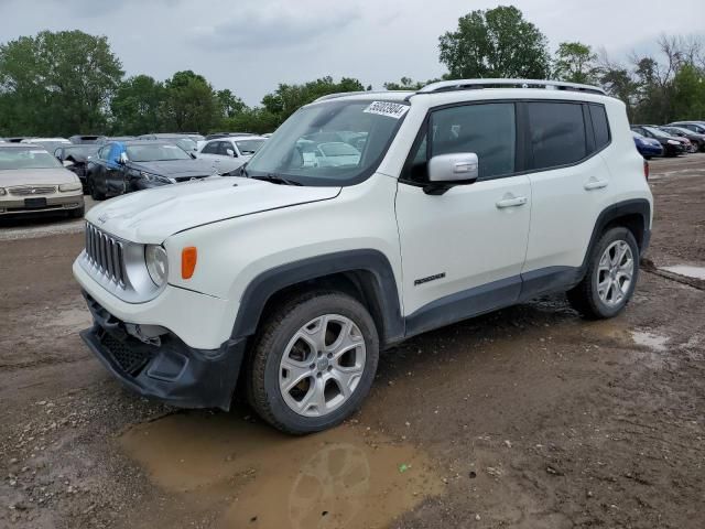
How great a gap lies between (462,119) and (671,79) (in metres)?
61.1

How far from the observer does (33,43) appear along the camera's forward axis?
7756 cm

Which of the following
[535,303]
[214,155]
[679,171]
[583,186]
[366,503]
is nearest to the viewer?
[366,503]

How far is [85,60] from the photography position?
76.1 metres

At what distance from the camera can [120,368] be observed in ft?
10.8

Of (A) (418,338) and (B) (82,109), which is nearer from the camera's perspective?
(A) (418,338)

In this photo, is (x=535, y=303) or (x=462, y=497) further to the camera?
(x=535, y=303)

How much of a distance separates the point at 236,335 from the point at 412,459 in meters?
1.11

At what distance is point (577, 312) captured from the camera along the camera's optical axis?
17.5ft

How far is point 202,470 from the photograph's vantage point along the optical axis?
3127 millimetres

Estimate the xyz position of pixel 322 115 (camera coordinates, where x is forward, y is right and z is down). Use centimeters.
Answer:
(429, -21, -105)

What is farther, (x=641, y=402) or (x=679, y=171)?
(x=679, y=171)

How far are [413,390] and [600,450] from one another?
46.3 inches

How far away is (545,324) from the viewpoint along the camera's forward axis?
5.11m

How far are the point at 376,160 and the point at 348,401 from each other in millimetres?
1404

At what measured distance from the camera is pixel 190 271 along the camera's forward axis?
288 centimetres

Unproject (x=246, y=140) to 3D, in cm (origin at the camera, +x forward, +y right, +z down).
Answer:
(1550, -271, -316)

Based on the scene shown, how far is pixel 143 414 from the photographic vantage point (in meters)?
3.67

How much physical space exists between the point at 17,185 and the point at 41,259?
3.81 metres

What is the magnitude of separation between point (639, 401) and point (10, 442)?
368cm

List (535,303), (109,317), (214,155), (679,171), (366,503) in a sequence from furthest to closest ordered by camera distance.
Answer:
(679,171)
(214,155)
(535,303)
(109,317)
(366,503)

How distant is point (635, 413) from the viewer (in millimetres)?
3562

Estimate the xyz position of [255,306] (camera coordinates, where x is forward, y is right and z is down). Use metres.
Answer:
(2.99, -0.48, 0.21)
